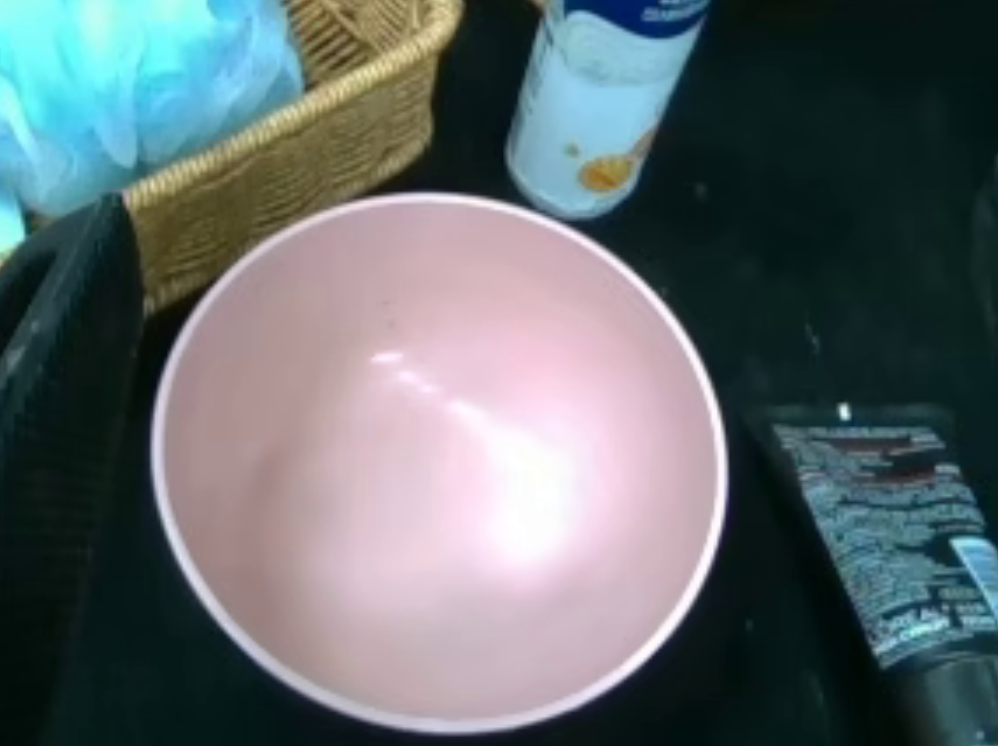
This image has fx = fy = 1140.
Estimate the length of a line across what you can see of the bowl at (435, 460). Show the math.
Physical size: about 14.9 cm
Edges: (152, 464), (726, 464)
Size in the image = 726 - 152 = 574 px
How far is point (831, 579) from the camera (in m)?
0.343
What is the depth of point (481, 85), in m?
0.451
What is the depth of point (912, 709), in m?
0.310
